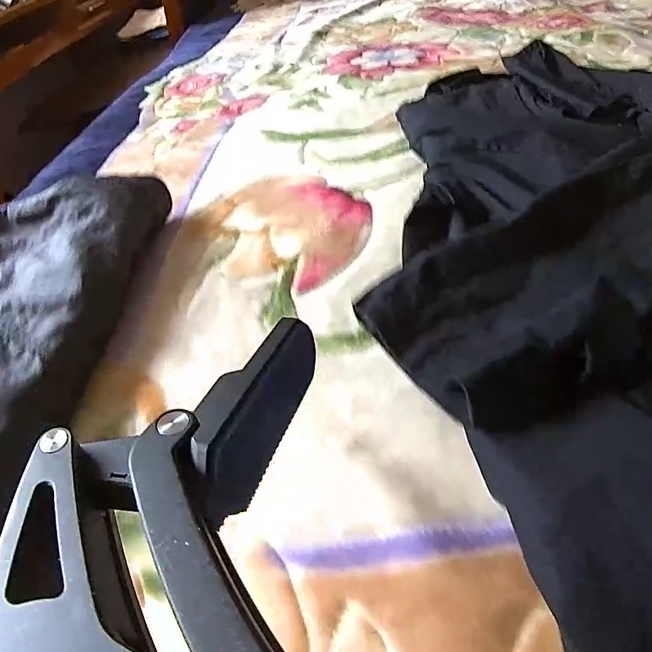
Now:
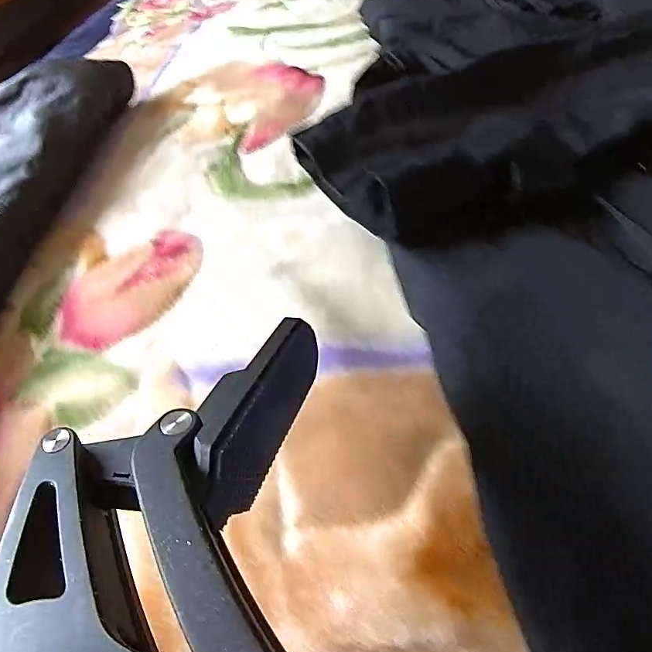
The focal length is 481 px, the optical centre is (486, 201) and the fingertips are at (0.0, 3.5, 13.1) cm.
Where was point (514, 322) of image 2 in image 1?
[592, 507]
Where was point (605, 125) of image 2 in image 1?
out of view
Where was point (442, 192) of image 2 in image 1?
[518, 381]
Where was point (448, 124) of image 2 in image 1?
[508, 281]
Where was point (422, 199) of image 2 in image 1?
[501, 391]
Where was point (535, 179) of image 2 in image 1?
[604, 353]
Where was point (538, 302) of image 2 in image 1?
[612, 484]
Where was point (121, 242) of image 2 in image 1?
[180, 395]
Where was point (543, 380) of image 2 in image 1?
[621, 562]
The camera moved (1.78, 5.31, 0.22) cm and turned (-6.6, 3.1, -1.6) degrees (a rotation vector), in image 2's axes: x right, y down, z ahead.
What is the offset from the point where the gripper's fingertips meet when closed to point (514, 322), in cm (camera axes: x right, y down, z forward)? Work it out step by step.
In image 1: (592, 507)
Lens distortion: too large to triangulate
Estimated depth ≈ 15.5 cm
Right of the camera = (x − centre x) × depth / focal length = (514 − 486) × 15.5 / 481 = 0.9 cm
Down from the camera = (y − centre y) × depth / focal length = (322 − 201) × 15.5 / 481 = 3.9 cm
From the fingertips = (right, down, depth) − fingertips = (0.9, 3.9, 15.5) − (0.0, 3.5, 13.1) = (0.9, 0.4, 2.4) cm
Between the fingers? no
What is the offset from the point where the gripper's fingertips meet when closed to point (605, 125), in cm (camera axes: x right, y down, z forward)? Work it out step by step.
In image 1: out of view, so can't triangulate
Estimated depth ≈ 25.2 cm
Right of the camera ≈ 6.5 cm
Down from the camera ≈ -4.1 cm
From the fingertips = (right, down, depth) − fingertips = (6.5, -4.1, 25.2) − (0.0, 3.5, 13.1) = (6.5, -7.6, 12.1) cm
Between the fingers? no
